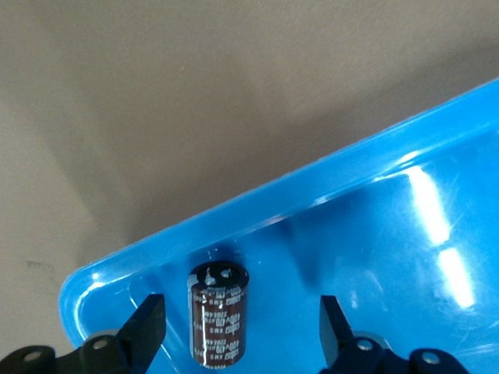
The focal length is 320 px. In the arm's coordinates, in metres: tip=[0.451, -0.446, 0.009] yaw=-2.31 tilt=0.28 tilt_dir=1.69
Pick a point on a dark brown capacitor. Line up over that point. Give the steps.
Dark brown capacitor: pixel (218, 319)
Spot straight below the gripper: (241, 317)
Offset right in the image ≈ -0.008 m
Offset up in the image ≈ 0.009 m
Image right, in the arm's axes = (cos(yaw), sin(yaw)) = (cos(-2.31), sin(-2.31)) = (-0.674, -0.739)
Image up, in the arm's axes = (-sin(yaw), cos(yaw)) = (0.739, -0.674)
Move = offset right · image right + offset up · image up = -0.008 · (-0.674, -0.739) + 0.009 · (0.739, -0.674) = (0.012, 0.000) m
Goal = tip + move = (0.451, -0.446) + (0.012, 0.000) = (0.463, -0.446) m
Length of the move = √(0.012² + 0.000²) = 0.012 m
Lined up before the move (within 0.02 m)? 0.012 < 0.02, so yes
